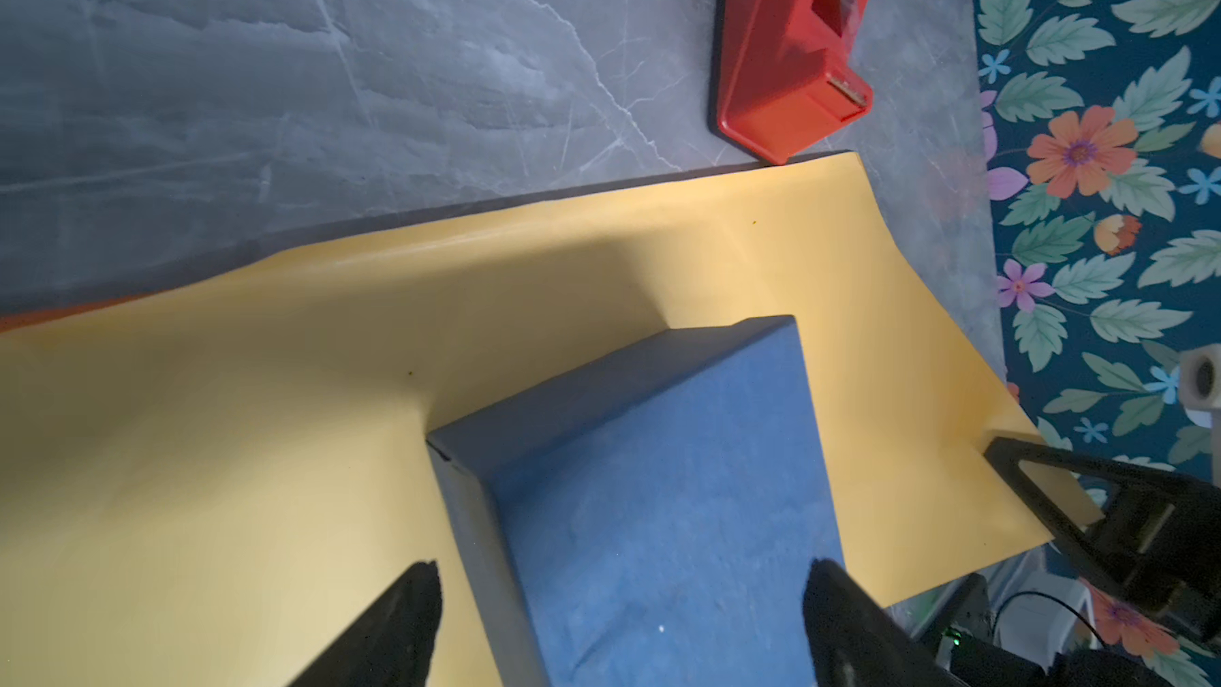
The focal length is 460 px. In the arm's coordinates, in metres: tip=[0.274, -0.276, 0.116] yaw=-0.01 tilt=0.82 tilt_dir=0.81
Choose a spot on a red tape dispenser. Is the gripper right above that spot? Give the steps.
Red tape dispenser: at (785, 55)
Going straight down, the gripper lands at: (565, 539)
Error right in the picture ≈ 0.131 m
Error up in the picture ≈ 0.188 m
Picture right, in the arm's axes = (cos(yaw), sin(yaw)) = (cos(-0.01), sin(-0.01)) = (1.000, -0.010)
Picture up, in the arm's axes = (-sin(yaw), cos(yaw)) = (0.010, 1.000)
Move = error right × picture right + error up × picture up = 0.131 × (1.000, -0.010) + 0.188 × (0.010, 1.000) = (0.133, 0.187) m
New position = tip + move = (0.274, -0.276) + (0.133, 0.187) = (0.407, -0.089) m
Length of the move = √(0.133² + 0.187²) = 0.229 m
Lined up (within 0.02 m)? 0.229 ≥ 0.02, so no
